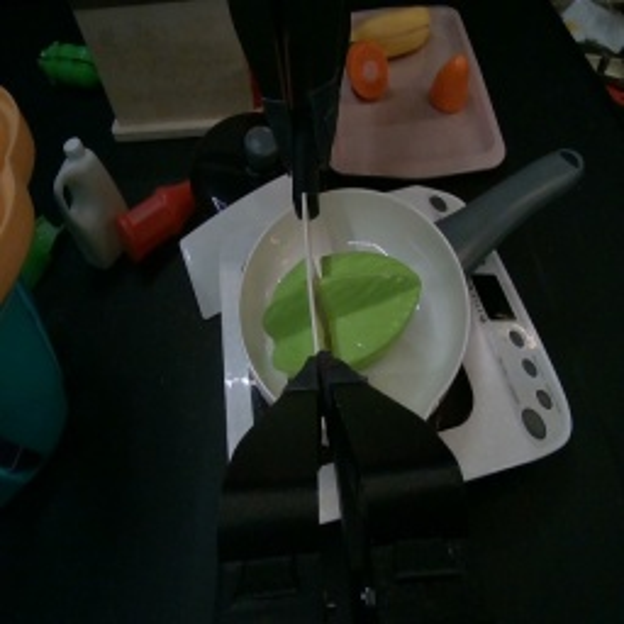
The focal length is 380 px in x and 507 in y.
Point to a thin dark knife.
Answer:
[301,135]

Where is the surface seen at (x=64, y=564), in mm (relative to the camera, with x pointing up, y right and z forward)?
(-105, -138, 210)

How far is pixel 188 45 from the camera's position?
0.354 m

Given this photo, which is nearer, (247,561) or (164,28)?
(247,561)

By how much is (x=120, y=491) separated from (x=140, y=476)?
0.012 m

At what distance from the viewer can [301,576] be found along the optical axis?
71 mm

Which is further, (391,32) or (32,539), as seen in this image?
(391,32)

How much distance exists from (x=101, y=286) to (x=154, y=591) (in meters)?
0.182

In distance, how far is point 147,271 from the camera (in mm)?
303

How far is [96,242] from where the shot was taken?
289 mm

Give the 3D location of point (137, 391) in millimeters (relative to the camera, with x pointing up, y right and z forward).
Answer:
(-39, -118, 257)

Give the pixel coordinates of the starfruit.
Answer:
[361, 313]

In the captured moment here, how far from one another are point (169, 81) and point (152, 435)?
0.272 metres

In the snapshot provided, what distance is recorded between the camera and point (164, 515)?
0.218 m

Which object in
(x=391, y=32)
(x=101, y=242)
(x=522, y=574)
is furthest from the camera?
(x=391, y=32)

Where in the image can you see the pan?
(391, 232)

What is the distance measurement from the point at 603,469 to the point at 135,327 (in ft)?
1.001

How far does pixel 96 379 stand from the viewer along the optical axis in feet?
0.864

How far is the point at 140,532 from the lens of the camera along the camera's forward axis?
0.704 ft

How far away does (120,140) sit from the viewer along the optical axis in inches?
16.26
